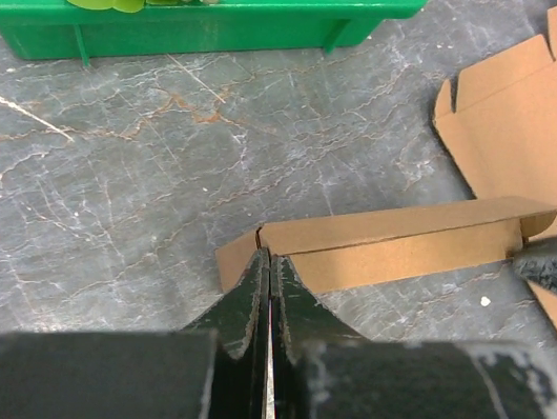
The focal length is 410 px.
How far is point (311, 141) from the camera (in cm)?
26.5
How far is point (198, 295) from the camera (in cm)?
22.2
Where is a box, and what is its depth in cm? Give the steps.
Location: (396, 246)
Edges: (404, 207), (412, 276)
Size in the image = sqrt((412 - 404)^2 + (276 - 207)^2) = 69 px
Actual size ≈ 2.9 cm
Distance from the camera = focal length * actual size / size in the image = 410 * 2.9 / 69 = 17.2 cm
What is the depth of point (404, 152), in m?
0.284
